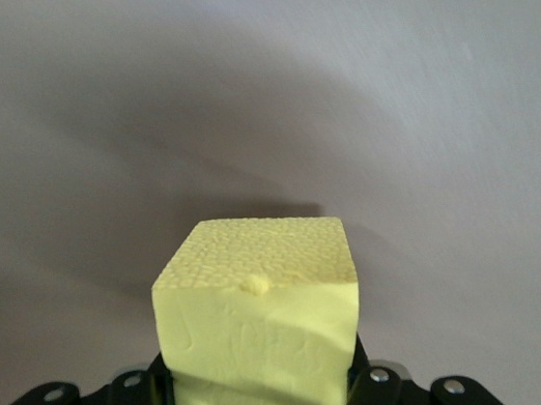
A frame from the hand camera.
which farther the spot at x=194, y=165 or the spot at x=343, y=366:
the spot at x=194, y=165
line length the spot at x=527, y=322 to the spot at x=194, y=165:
0.176 m
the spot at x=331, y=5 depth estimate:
0.156 m
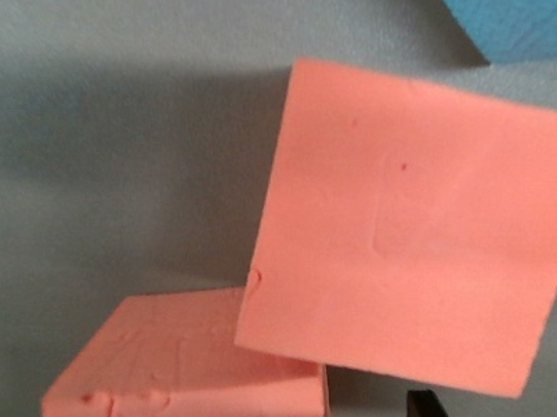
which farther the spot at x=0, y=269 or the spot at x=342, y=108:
the spot at x=0, y=269
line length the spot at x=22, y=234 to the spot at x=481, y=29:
0.146 m
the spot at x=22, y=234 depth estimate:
0.167 m
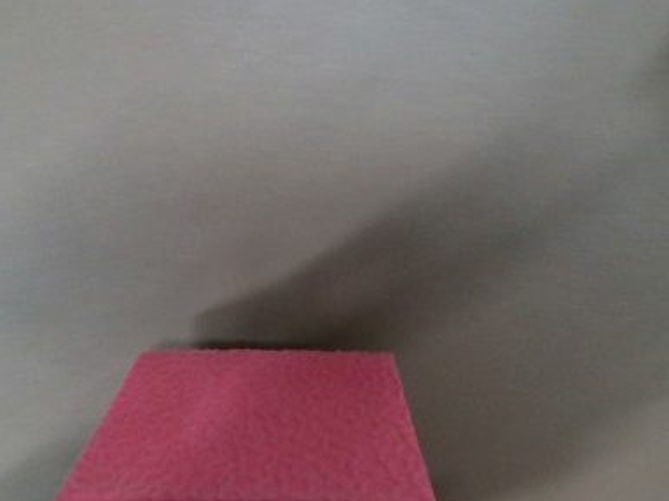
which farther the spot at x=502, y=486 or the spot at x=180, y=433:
the spot at x=502, y=486
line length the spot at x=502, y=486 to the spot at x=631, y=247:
0.069 m
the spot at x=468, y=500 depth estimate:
0.178 m
